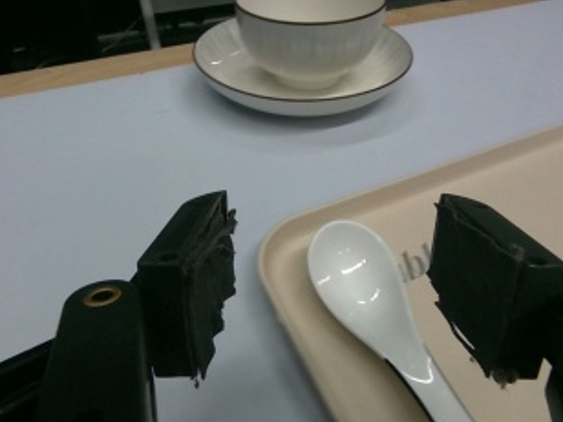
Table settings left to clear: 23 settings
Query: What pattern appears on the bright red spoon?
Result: The spoon is white rather than bright red, and no pattern is visible on it.
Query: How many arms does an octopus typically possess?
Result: An octopus typically possesses eight arms.
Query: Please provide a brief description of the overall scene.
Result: The photo shows a pale table surface viewed from between two dark, worn gripper fingers. A white spoon lies on a beige tray at the lower right, and a white bowl with a dark rim sits on a matching saucer towards the back.
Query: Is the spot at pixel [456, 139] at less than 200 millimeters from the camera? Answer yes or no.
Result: no
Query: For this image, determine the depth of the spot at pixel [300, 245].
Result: 217 millimeters
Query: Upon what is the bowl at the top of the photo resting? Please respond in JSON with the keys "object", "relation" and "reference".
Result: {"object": "bowl", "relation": "on", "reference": "saucer"}
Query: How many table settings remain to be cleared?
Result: There are 23 settings remaining to be cleared.
